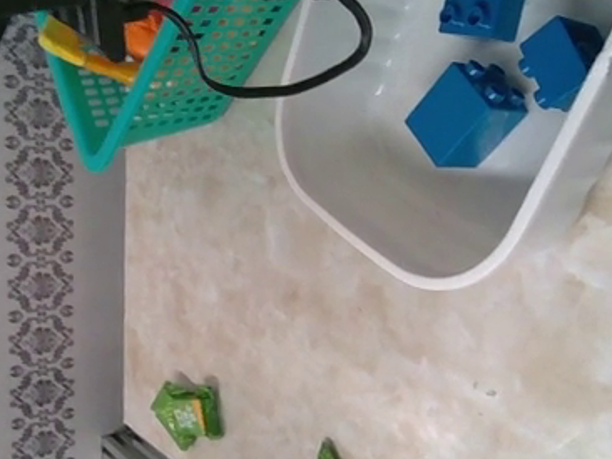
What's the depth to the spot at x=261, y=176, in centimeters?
Around 48.6 cm.
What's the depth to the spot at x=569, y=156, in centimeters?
Around 25.0 cm.
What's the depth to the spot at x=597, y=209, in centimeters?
Around 30.1 cm.
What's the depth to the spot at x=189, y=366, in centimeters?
Around 57.5 cm.
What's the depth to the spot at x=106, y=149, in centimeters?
Around 44.9 cm.
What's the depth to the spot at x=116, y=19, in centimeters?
Around 17.7 cm.
